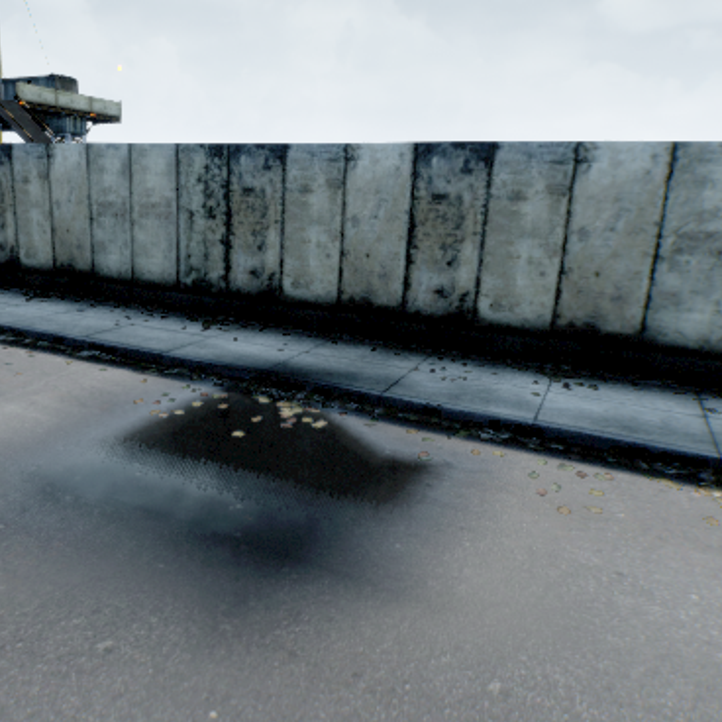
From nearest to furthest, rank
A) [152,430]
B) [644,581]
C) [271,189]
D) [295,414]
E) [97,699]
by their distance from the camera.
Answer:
[97,699], [644,581], [152,430], [295,414], [271,189]

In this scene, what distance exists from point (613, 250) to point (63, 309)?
10383 mm

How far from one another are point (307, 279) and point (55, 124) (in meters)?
26.2

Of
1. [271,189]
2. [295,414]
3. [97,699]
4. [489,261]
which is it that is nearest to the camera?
[97,699]

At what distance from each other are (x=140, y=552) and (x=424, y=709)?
241 centimetres

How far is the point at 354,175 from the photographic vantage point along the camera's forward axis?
11.1m

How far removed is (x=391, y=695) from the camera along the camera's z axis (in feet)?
12.1

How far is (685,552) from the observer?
5.63m

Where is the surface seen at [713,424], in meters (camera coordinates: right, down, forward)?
(4.23, 0.77, 8.34)

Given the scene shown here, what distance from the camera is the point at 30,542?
15.5ft

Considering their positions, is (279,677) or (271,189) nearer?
(279,677)

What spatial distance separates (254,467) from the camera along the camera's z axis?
6.42 metres

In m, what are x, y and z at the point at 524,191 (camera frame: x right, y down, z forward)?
(2.48, -2.65, 10.18)

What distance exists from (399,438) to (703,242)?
5409 mm

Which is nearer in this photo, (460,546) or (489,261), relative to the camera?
(460,546)

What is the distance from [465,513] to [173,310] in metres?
8.88

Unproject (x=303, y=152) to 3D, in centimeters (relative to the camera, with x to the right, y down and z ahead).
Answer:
(-110, -379, 1130)

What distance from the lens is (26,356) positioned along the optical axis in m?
9.73

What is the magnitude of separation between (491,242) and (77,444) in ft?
23.3

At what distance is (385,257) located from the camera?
36.7 feet

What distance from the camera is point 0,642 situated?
366 cm

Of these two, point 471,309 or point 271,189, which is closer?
point 471,309

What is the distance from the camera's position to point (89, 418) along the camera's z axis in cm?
733
